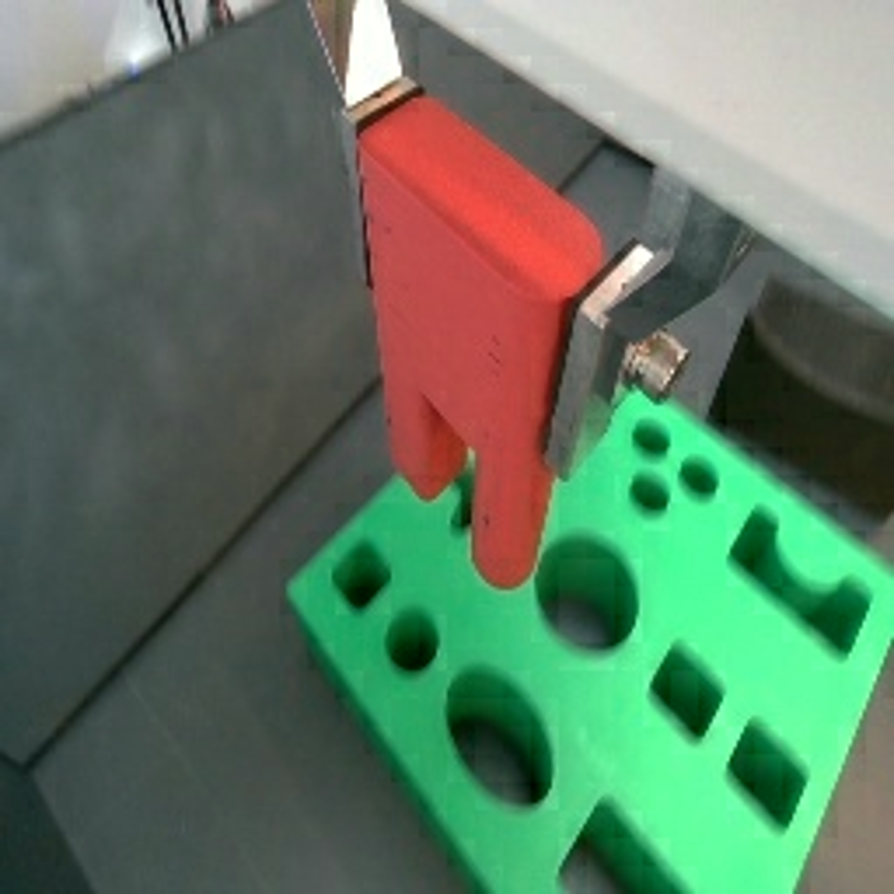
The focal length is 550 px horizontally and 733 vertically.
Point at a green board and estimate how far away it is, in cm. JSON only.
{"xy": [707, 637], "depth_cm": 26.7}
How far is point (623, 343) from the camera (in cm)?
10.4
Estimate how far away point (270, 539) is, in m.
0.359
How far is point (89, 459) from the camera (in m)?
0.309
